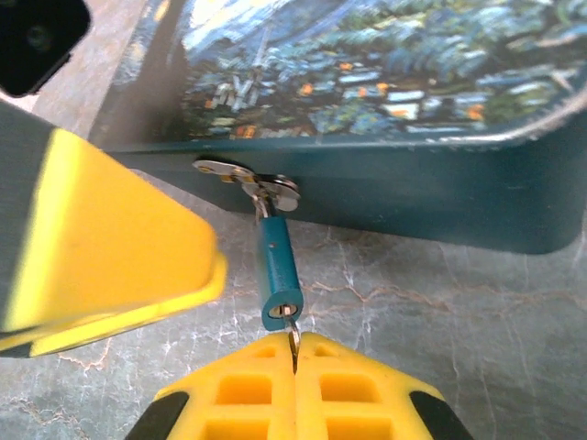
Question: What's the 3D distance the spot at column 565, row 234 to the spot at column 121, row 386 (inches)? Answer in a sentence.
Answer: A straight line from the spot at column 565, row 234 to the spot at column 121, row 386 would be 8.8 inches long.

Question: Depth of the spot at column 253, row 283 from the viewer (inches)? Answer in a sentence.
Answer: The spot at column 253, row 283 is at a depth of 6.7 inches.

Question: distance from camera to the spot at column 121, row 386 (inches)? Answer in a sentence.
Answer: By my estimate, the spot at column 121, row 386 is 8.0 inches from the camera.

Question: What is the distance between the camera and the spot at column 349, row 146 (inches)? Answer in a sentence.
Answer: The z-distance from the camera to the spot at column 349, row 146 is 2.7 inches.

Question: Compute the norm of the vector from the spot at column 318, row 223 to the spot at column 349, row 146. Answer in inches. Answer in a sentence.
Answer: The vector from the spot at column 318, row 223 to the spot at column 349, row 146 has a length of 3.6 inches.

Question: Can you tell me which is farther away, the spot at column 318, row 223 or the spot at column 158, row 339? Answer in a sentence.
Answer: Of the spot at column 318, row 223 and the spot at column 158, row 339, the more distant from the viewpoint is the spot at column 158, row 339.

